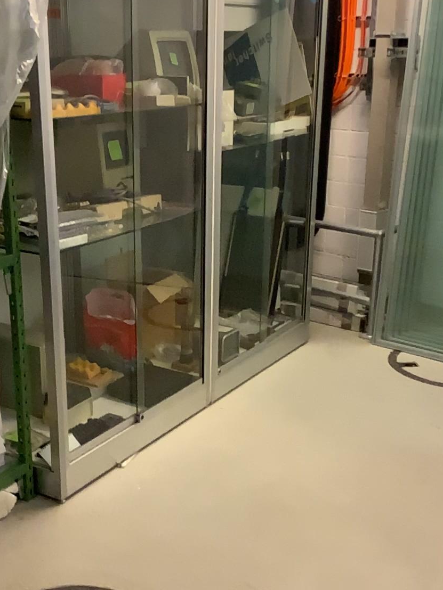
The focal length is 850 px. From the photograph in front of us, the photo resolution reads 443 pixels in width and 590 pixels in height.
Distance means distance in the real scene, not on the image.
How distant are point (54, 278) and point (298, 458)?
119 centimetres

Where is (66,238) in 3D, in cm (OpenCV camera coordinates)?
(-54, -20, 296)

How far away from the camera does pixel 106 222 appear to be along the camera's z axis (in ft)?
10.2

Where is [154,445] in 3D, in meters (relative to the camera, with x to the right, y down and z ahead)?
(-0.27, 0.60, 3.35)

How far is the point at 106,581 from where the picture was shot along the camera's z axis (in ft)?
8.23

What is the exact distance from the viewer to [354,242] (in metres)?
4.80

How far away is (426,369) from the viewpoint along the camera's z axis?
4138mm

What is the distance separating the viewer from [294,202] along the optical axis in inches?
184

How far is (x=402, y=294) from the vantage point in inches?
194

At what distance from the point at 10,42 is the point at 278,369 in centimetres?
223

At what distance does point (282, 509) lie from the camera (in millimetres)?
2926

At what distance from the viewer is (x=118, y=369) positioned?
12.0 feet

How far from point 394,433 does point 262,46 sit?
1998 millimetres

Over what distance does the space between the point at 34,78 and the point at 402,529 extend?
1871 mm

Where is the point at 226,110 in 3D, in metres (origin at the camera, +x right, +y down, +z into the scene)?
(0.02, -0.75, 3.48)

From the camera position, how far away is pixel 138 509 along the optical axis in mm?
2920
